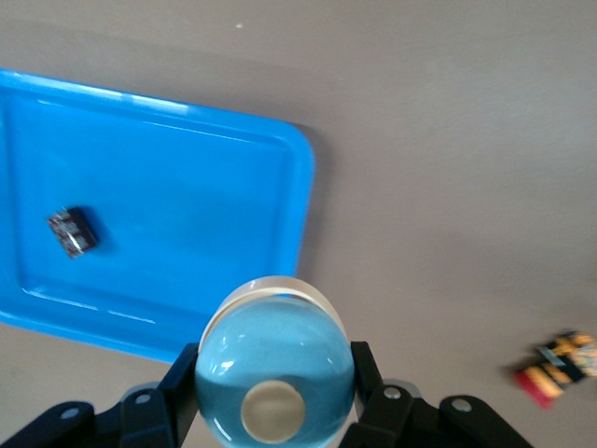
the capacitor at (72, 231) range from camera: 347 millimetres
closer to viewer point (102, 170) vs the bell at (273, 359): the bell at (273, 359)
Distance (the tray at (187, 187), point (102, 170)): 88 millimetres
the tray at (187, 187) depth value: 347 millimetres
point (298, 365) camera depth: 116 millimetres
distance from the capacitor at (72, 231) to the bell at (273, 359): 316 millimetres
